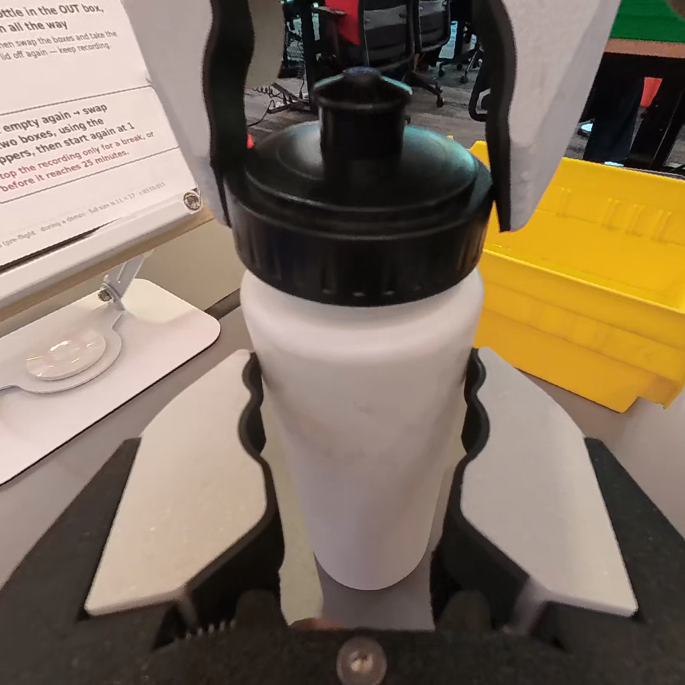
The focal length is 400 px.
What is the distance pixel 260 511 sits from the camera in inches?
2.79

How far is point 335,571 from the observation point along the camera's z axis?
0.20 m

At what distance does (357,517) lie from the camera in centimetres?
14.8

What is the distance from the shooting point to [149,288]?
1.491 ft

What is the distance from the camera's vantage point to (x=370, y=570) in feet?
0.59

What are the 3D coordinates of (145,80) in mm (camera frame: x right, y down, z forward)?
(-132, -174, 305)

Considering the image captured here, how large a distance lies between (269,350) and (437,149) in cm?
6.4

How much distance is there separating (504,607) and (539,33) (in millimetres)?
100

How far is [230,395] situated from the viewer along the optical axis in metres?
0.10

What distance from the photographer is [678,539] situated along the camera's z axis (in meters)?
0.06

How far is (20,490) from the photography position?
0.923 ft

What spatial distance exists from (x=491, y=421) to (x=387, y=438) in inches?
1.37

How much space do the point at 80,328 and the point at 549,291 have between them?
0.41m

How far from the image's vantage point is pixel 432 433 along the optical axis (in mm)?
125

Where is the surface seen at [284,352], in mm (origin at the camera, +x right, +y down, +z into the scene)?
(-14, 3, 103)

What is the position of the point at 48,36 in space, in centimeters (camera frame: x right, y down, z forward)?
(-17.1, -17.5, 27.0)

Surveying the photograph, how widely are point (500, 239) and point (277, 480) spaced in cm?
37.8
